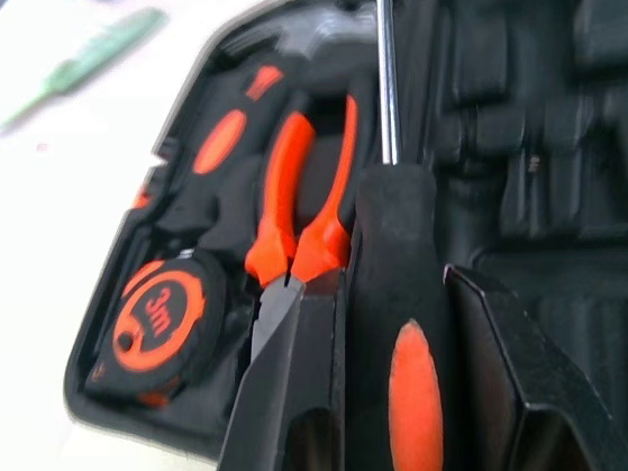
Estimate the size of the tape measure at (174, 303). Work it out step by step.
Real size ≈ 6.0 cm
Edge pixels: (137, 400), (195, 251)
Apparent size = √((195 − 137)² + (400 − 251)²) = 160 px
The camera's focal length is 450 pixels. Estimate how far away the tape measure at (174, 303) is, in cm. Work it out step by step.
Depth = focal length × real size / apparent size = 450 × 6.0 / 160 = 16.9 cm
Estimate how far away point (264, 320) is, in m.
0.151
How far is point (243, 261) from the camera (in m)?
0.172
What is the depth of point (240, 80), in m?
0.238
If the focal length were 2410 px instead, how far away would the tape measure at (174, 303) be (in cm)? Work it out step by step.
Depth = focal length × real size / apparent size = 2410 × 6.0 / 160 = 90.4 cm
